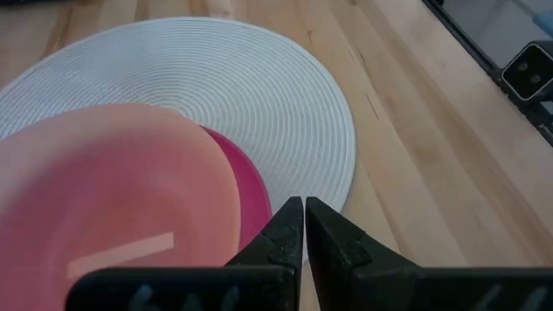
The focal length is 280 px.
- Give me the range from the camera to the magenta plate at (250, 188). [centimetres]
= 22.8
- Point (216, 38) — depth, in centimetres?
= 35.5
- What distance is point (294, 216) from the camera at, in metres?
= 0.086
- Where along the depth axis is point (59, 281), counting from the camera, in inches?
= 7.7
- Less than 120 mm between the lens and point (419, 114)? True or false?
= false
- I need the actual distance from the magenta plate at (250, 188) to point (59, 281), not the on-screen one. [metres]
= 0.148
